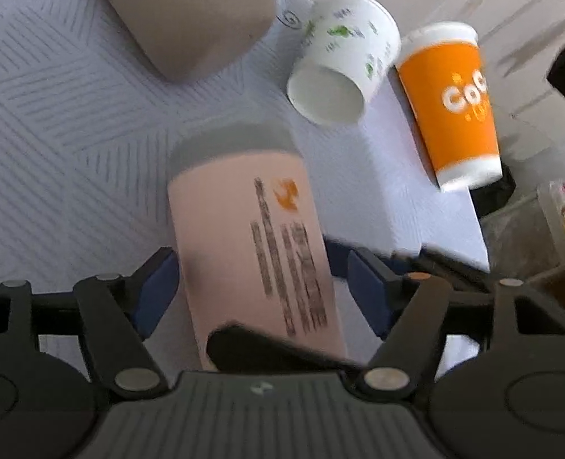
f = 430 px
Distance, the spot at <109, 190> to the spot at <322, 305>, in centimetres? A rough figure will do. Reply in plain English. Roughly 11 cm in a straight line.
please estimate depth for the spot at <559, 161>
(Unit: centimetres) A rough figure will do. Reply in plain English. It's 119 cm away.
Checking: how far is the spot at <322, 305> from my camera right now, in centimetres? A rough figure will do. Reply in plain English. I'd say 15 cm.
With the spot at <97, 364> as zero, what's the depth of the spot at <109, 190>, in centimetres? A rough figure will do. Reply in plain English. Around 11 cm deeper.
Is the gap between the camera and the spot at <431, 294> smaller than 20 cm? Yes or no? yes
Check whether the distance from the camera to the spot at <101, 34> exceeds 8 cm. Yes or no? yes
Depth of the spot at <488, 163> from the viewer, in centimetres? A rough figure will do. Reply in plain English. 32 cm.
